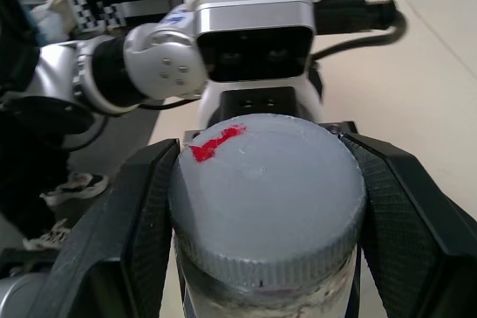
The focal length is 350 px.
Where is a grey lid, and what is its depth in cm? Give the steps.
Pixel: (267, 200)
Edges: (170, 200), (364, 200)
Span in the image = 364 - 170 = 194 px
Real span: about 4.4 cm
Depth = focal length * real span / span in the image = 350 * 4.4 / 194 = 7.9 cm
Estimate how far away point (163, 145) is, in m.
0.091
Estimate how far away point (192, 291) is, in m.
0.086
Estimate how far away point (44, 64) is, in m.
0.277
